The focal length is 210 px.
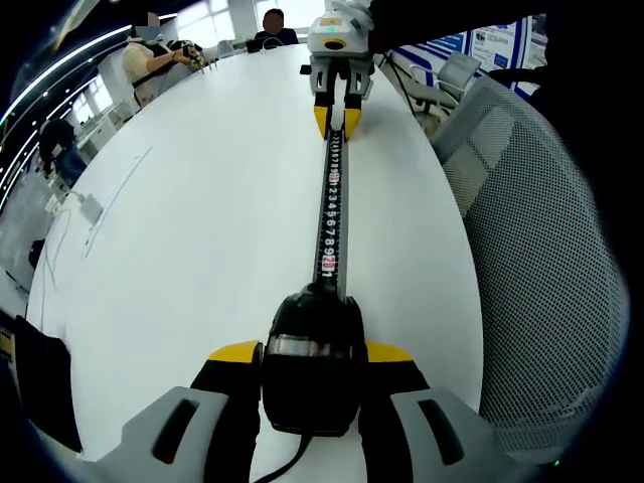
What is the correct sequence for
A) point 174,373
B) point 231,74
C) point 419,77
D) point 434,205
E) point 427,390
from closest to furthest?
point 427,390
point 174,373
point 434,205
point 231,74
point 419,77

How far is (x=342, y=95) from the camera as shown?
36.9cm

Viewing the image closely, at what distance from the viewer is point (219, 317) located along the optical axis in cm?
16.7

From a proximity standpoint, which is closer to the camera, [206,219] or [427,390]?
[427,390]

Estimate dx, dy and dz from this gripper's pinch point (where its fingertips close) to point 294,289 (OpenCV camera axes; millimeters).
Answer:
(-23, -21, 63)

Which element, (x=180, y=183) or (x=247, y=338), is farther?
(x=180, y=183)

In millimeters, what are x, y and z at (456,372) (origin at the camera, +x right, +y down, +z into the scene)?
(127, 116, 138)

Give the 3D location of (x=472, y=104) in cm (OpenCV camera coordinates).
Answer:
(21.7, -19.9, 18.9)

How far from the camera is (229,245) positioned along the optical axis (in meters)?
0.203

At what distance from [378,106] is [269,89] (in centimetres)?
29.1

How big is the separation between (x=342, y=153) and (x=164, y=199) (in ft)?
0.862

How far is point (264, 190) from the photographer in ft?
0.781

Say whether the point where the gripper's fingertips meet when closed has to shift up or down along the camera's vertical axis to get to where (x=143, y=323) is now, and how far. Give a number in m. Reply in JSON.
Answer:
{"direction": "down", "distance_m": 0.025}

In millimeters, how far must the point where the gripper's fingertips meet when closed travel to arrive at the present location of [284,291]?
74

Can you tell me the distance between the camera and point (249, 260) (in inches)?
7.64

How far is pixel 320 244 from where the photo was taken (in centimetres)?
19.7

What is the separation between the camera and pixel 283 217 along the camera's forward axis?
21.7 centimetres

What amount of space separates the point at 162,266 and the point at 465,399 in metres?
0.346

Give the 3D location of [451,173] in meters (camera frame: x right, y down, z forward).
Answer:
(0.205, -0.111, 0.267)

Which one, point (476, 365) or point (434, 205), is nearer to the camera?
point (476, 365)

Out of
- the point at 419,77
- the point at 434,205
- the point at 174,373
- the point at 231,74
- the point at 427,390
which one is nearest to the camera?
the point at 427,390

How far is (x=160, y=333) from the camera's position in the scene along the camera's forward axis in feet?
0.515

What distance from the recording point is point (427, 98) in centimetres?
116.7

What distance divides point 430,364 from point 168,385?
241 mm

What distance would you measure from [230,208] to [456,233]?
0.255 meters

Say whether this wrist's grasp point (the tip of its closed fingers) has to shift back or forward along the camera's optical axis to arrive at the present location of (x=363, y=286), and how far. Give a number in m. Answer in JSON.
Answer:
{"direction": "forward", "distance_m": 0.061}
